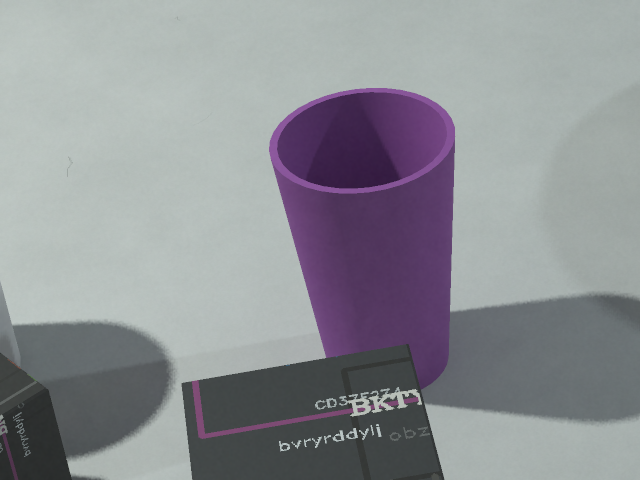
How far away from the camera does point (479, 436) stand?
73.6cm

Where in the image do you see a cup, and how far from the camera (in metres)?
[377,231], 0.701 metres

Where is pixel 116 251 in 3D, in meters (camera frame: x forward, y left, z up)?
(0.856, 0.088, -0.005)

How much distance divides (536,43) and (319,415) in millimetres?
437

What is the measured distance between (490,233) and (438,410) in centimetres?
11.2

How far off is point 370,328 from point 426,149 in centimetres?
7.0

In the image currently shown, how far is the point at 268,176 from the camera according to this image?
88.9 cm

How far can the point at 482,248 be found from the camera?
2.717ft

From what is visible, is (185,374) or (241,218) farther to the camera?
(241,218)

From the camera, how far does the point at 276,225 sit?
858mm

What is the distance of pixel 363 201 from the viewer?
692mm

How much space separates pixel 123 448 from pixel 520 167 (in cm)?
23.1

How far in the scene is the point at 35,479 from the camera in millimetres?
684

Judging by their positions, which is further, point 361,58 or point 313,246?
point 361,58

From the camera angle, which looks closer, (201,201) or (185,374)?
(185,374)

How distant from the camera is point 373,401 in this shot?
0.557m

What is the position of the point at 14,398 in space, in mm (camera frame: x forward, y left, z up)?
(668, 103, -54)

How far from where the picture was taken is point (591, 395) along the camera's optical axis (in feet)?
2.452
